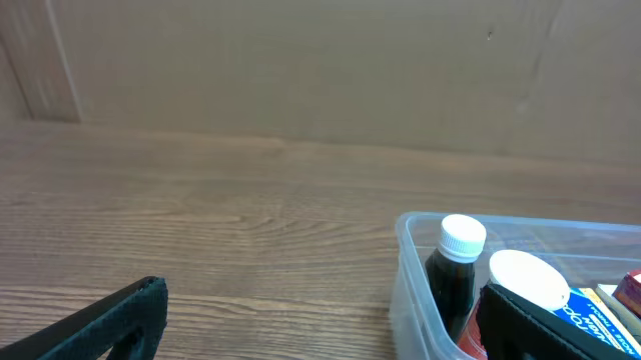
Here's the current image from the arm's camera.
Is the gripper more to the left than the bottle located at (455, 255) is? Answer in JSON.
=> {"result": true}
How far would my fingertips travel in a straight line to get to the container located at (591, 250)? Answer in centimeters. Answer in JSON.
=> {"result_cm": 29.1}
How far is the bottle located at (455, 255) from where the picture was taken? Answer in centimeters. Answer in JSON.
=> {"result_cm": 21.6}
